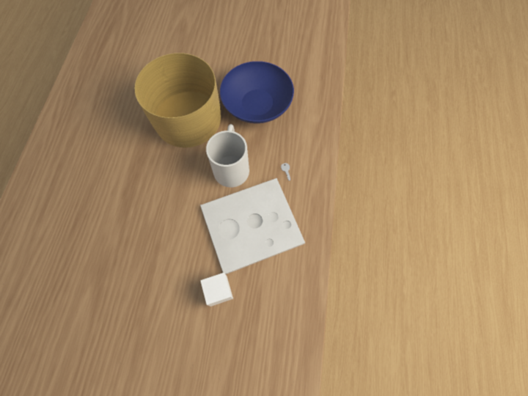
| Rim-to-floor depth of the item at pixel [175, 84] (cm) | 11.8 |
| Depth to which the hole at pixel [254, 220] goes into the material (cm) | 0.7 |
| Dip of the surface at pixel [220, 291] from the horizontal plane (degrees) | 0 |
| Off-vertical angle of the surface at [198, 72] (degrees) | 1 |
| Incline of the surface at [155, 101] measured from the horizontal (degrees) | 87 |
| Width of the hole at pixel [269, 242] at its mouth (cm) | 1.6 |
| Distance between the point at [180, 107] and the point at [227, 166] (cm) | 26.1 |
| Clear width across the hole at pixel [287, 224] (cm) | 1.8 |
